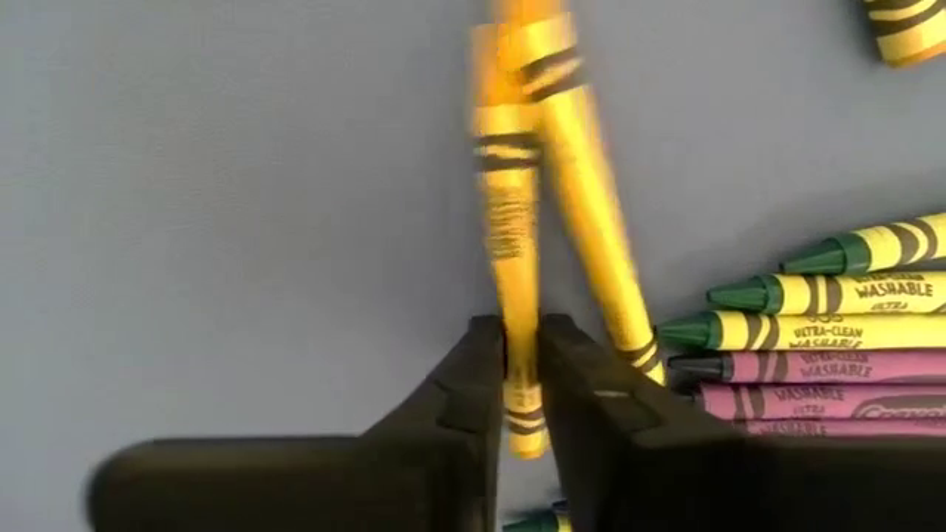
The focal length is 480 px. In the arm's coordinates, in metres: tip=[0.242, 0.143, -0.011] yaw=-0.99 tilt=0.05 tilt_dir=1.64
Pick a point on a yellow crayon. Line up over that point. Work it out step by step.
Yellow crayon: at (509, 222)
Going straight down, the gripper lands at: (518, 344)
Gap right in the image ~ -0.004 m
Gap up in the image ~ 0.032 m
Image right, in the arm's axes = (cos(yaw), sin(yaw)) = (cos(-0.99), sin(-0.99)) = (0.549, -0.836)
Image up, in the arm's axes = (-sin(yaw), cos(yaw)) = (0.836, 0.549)
Move = gap right * image right + gap up * image up = -0.004 * (0.549, -0.836) + 0.032 * (0.836, 0.549) = (0.025, 0.021) m
New position = tip + move = (0.242, 0.143) + (0.025, 0.021) = (0.267, 0.164) m
Distance to move = sqrt(0.025**2 + 0.021**2) = 0.033 m
Lined up before the move (within 0.02 m)? 0.033 >= 0.02, so no
